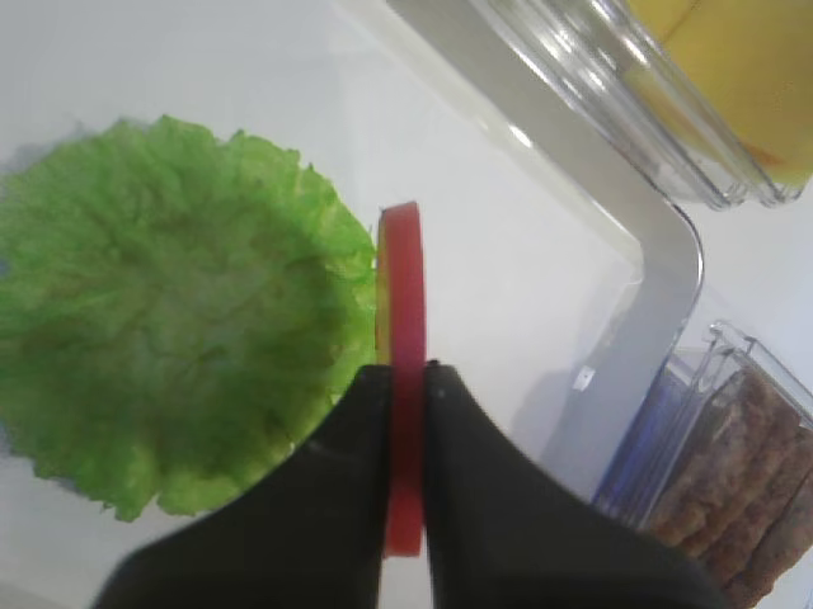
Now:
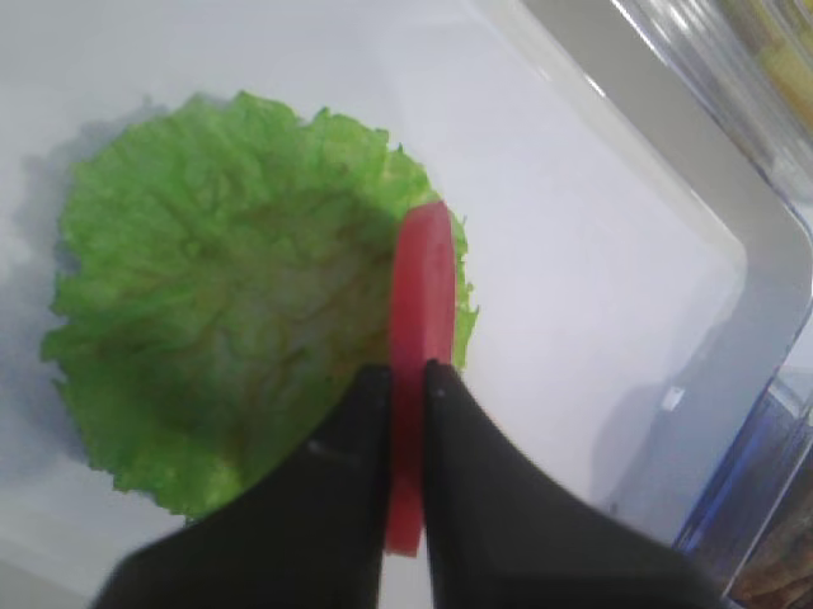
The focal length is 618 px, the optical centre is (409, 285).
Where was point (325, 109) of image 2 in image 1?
[241, 131]
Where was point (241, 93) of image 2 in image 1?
[164, 116]
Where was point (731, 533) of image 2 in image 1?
[633, 499]
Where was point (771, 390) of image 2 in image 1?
[668, 366]
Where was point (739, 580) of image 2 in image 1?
hidden
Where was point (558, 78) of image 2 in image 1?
[458, 98]
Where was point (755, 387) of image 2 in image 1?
[653, 366]
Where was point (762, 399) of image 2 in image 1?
[661, 374]
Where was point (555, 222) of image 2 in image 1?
[464, 226]
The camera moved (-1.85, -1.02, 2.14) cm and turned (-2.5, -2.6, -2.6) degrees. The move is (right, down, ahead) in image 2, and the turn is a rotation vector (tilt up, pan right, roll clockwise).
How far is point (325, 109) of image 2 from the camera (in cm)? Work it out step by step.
In image 1: (241, 131)
Lens distortion: small
Without the rotation = (241, 131) rotated by (2.5, 2.6, 2.6) degrees = (277, 97)
Shift in x = 277 − 325 = -48 px
Pixels from centre = 277 − 409 = -132 px
Depth = (focal length × move right − pixels from centre × move ahead) ÷ shift = (618 × (-1.85) − (-132) × 2.14) ÷ (-48) = (-1143.3 − (-282.48)) ÷ (-48) = -860.82 ÷ (-48) = 17.9 cm
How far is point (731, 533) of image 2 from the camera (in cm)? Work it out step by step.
In image 1: (633, 499)
Lens distortion: small
Without the rotation = (633, 499) rotated by (2.5, 2.6, 2.6) degrees = (652, 483)
Shift in x = 652 − 731 = -79 px
Pixels from centre = 652 − 409 = 243 px
Depth = (focal length × move right − pixels from centre × move ahead) ÷ shift = (618 × (-1.85) − 243 × 2.14) ÷ (-79) = (-1143.3 − 520.02) ÷ (-79) = -1663.32 ÷ (-79) = 21.1 cm
